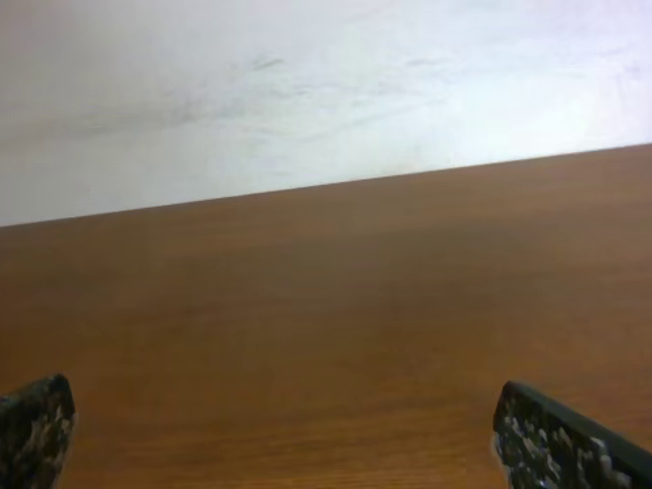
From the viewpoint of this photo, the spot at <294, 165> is 0.613 metres away.
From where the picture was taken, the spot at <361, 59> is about 0.548 metres away.
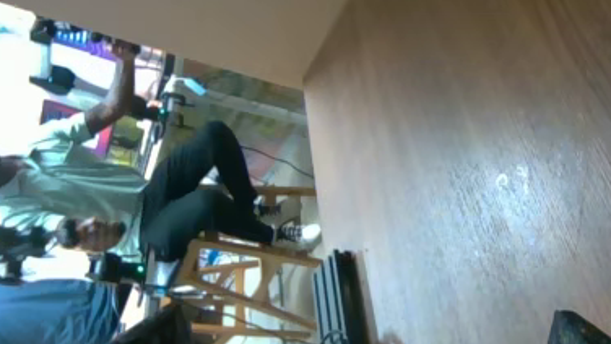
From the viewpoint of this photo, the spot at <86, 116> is 1.994 metres away.
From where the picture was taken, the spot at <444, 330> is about 0.421 metres away.
